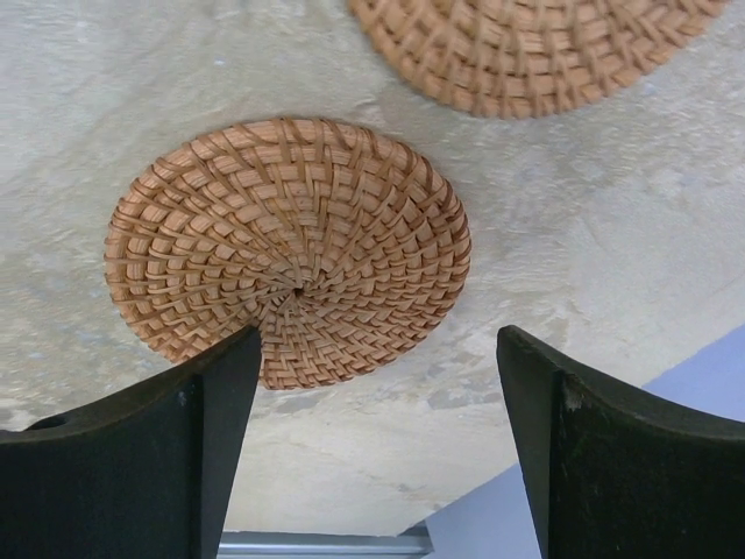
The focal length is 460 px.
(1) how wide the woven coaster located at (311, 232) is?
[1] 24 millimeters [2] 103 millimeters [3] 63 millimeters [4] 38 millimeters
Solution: [2]
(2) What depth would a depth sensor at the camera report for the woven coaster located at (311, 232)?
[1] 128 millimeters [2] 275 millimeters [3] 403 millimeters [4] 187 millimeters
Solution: [1]
